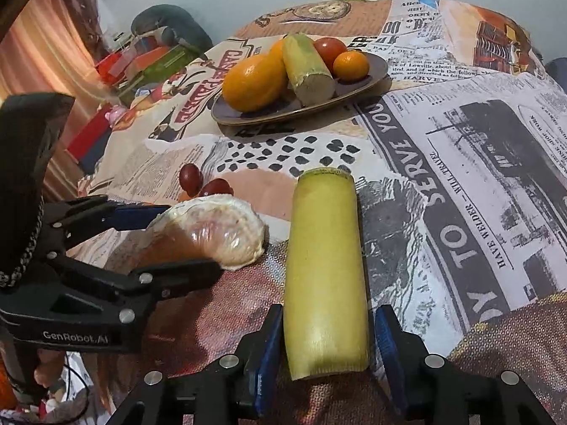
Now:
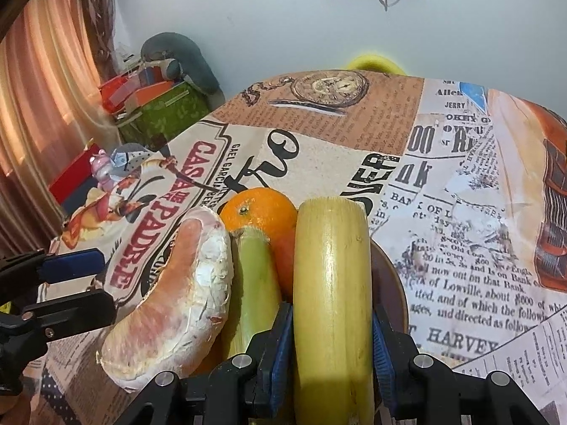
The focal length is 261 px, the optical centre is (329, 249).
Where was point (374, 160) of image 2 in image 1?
[359, 39]
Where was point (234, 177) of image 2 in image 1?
hidden
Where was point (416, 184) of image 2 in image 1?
[389, 43]
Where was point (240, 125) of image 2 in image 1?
[258, 37]
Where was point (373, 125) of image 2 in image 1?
[357, 25]
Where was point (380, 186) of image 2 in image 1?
[365, 44]
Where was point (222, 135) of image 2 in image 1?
[245, 45]
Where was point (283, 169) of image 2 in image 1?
hidden
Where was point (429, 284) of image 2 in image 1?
[400, 65]
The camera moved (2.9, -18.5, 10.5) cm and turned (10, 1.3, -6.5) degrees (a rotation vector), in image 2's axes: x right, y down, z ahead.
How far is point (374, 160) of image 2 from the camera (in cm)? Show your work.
In image 1: (359, 39)
Lens distortion: too large to triangulate
Depth: about 29.5 cm
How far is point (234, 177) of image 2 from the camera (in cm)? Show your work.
In image 1: hidden, so can't triangulate
Depth: about 30.9 cm
